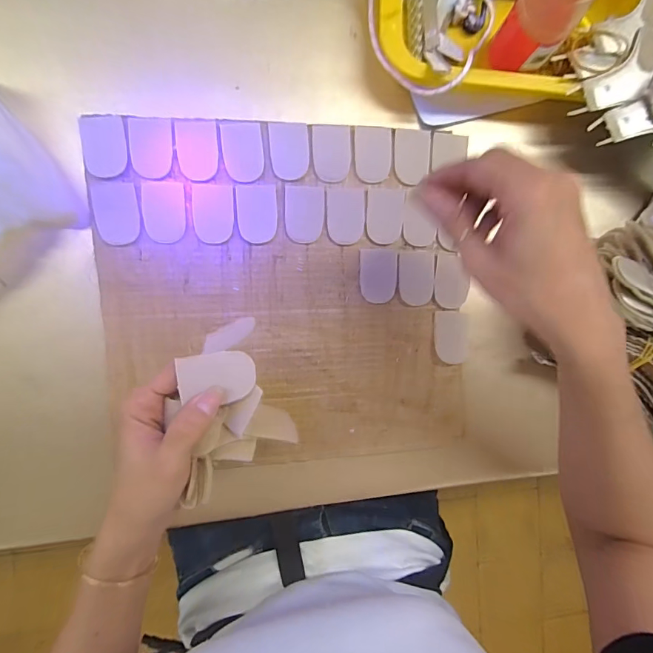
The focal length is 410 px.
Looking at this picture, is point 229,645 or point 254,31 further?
point 254,31

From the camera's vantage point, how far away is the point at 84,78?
328mm

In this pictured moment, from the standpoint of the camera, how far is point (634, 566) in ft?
0.909

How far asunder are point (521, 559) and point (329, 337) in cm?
107.3

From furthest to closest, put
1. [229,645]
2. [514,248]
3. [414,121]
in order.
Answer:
[414,121] > [229,645] > [514,248]

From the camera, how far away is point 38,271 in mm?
330

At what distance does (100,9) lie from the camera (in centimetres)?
33.1

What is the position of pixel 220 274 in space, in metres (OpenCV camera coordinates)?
(-0.088, -0.043, 0.345)

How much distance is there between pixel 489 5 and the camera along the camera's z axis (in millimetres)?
365

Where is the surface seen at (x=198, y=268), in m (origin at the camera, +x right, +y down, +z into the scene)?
(-0.105, -0.048, 0.342)

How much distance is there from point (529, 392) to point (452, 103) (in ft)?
0.919

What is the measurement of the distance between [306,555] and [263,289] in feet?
0.844

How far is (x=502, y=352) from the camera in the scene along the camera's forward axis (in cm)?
38.7

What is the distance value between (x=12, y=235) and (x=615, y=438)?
0.448 m

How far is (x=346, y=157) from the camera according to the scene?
0.354 m

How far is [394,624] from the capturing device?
0.847 ft

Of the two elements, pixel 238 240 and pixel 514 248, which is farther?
pixel 238 240

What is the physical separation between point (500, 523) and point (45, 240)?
1.199 metres

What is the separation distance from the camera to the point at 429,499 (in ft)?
1.675

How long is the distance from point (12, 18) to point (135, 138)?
0.415 ft

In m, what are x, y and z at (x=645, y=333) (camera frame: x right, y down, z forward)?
(0.263, 0.006, 0.342)

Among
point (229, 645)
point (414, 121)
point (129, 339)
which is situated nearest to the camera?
point (229, 645)

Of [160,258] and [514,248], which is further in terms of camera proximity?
[160,258]
